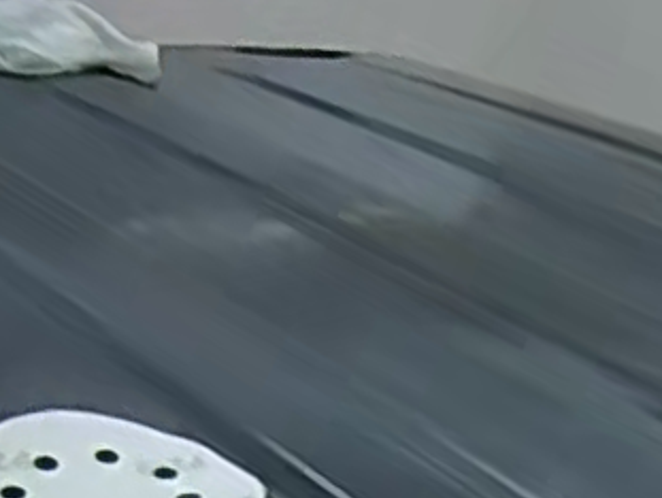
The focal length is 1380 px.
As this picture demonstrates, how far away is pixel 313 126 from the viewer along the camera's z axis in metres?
1.463

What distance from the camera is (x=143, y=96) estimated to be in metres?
1.288

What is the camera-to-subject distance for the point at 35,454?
1.757 ft

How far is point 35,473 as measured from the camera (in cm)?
53.1

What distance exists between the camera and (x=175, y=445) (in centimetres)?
56.4

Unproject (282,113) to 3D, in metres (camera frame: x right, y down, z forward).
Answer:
(-0.050, -0.138, 1.446)

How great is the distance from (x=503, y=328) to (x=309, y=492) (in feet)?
0.936

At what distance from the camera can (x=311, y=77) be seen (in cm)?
160.2

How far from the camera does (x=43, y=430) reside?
54.9 cm

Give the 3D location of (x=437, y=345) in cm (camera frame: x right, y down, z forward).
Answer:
(5.9, 5.4, 76.1)

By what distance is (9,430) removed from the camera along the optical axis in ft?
1.803

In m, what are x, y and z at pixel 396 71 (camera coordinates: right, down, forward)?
(0.083, -0.222, 1.759)

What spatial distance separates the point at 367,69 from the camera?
171.3 cm
